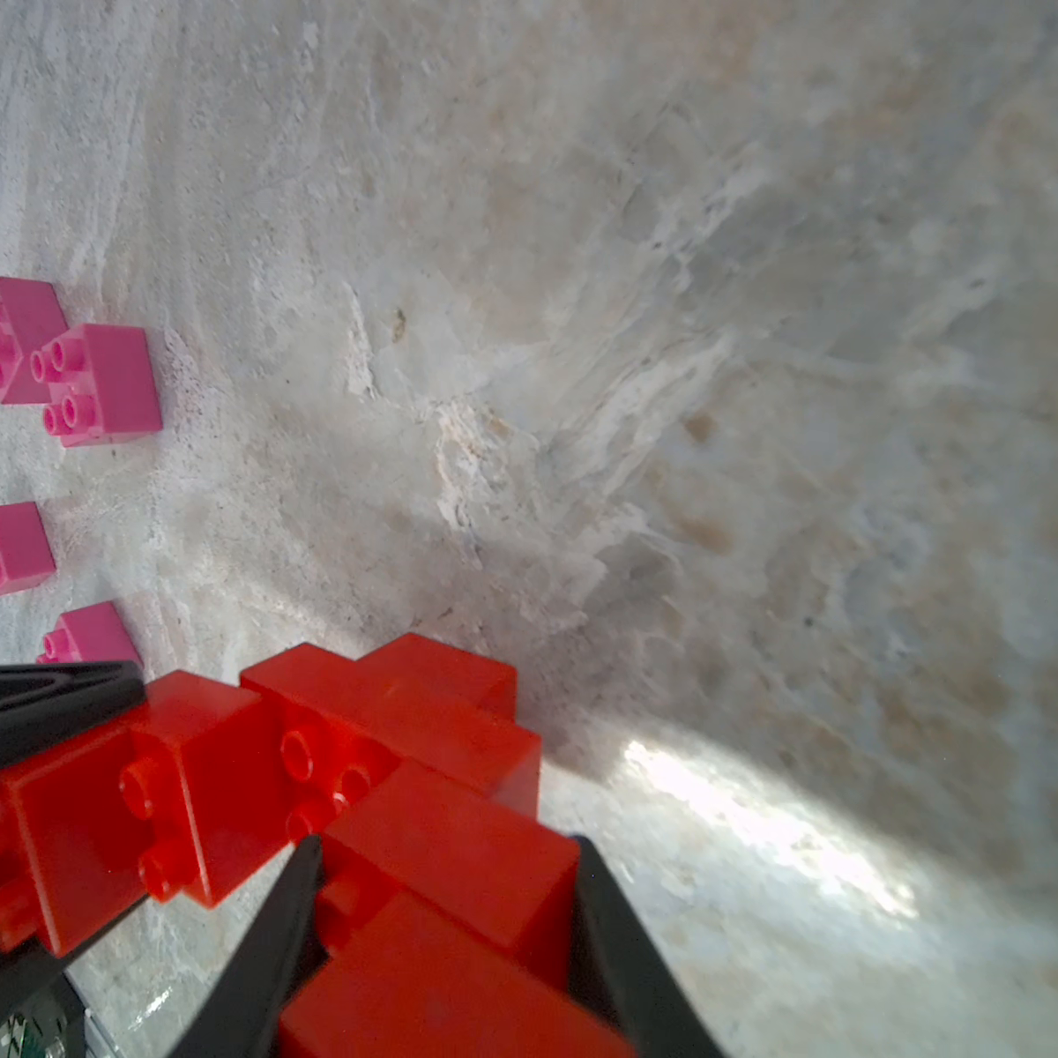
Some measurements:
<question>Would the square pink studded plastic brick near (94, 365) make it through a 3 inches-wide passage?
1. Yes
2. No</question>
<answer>1</answer>
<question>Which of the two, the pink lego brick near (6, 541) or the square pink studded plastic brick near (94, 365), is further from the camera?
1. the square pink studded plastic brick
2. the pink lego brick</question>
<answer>2</answer>
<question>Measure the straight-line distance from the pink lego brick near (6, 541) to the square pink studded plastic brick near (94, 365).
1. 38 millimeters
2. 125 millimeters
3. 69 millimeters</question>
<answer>2</answer>
